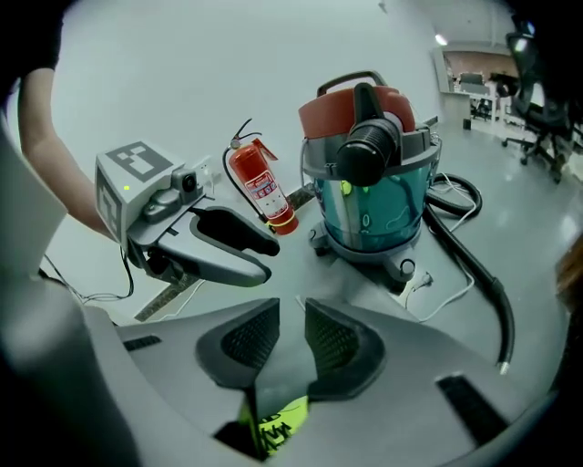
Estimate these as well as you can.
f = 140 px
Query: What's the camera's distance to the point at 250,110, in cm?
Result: Roughly 44.4 cm.
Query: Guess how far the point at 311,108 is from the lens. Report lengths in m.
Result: About 0.175 m.
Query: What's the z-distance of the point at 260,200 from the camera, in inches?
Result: Estimated at 21.1 in.
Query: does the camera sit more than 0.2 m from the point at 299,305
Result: yes
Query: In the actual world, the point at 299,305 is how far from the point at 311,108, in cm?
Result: Close to 48.1 cm.
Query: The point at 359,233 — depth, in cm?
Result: That's 30.3 cm.
